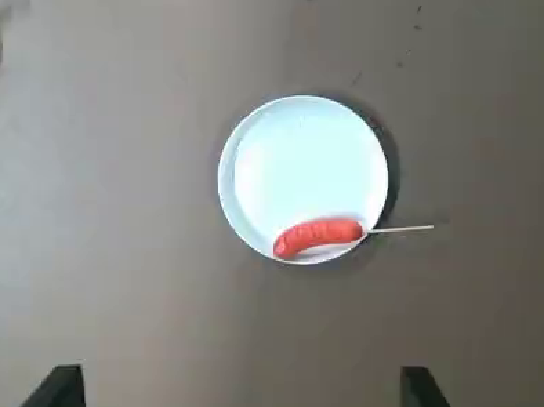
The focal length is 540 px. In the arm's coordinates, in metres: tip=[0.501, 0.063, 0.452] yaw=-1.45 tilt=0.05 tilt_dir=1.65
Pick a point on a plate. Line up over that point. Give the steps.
Plate: at (300, 169)
Spot straight below the gripper: (290, 188)
Offset right in the image ~ 0.012 m
Offset up in the image ~ 0.021 m
Image right, in the arm's axes = (cos(yaw), sin(yaw)) = (cos(-1.45), sin(-1.45)) = (0.121, -0.993)
Image up, in the arm's axes = (-sin(yaw), cos(yaw)) = (0.993, 0.121)
Move = offset right * image right + offset up * image up = 0.012 * (0.121, -0.993) + 0.021 * (0.993, 0.121) = (0.022, -0.009) m
Target = tip + move = (0.501, 0.063) + (0.022, -0.009) = (0.523, 0.054) m
Distance to move = sqrt(0.022**2 + (-0.009)**2) = 0.024 m
Lined up before moving (within 0.02 m)? 0.024 >= 0.02, so no
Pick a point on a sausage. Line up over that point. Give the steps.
Sausage: at (318, 239)
Spot straight below the gripper: (290, 188)
Offset right in the image ~ 0.031 m
Offset up in the image ~ -0.053 m
Image right, in the arm's axes = (cos(yaw), sin(yaw)) = (cos(-1.45), sin(-1.45)) = (0.121, -0.993)
Image up, in the arm's axes = (-sin(yaw), cos(yaw)) = (0.993, 0.121)
Move = offset right * image right + offset up * image up = 0.031 * (0.121, -0.993) + (-0.053) * (0.993, 0.121) = (-0.049, -0.037) m
Target = tip + move = (0.501, 0.063) + (-0.049, -0.037) = (0.452, 0.026) m
Distance to move = sqrt((-0.049)**2 + (-0.037)**2) = 0.061 m
Lined up before moving (within 0.02 m)? 0.061 >= 0.02, so no
